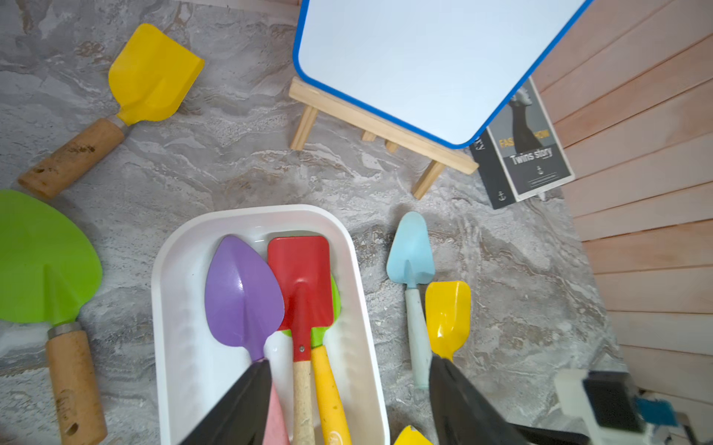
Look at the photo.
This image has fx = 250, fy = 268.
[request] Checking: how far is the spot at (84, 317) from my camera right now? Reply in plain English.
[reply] Depth: 21 centimetres.
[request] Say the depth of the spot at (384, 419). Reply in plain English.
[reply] Depth: 22 centimetres.
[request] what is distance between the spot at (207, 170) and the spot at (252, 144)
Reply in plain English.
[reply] The distance is about 6 centimetres.
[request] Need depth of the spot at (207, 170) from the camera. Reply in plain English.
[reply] The depth is 27 centimetres.
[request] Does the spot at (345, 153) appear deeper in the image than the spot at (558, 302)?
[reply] no
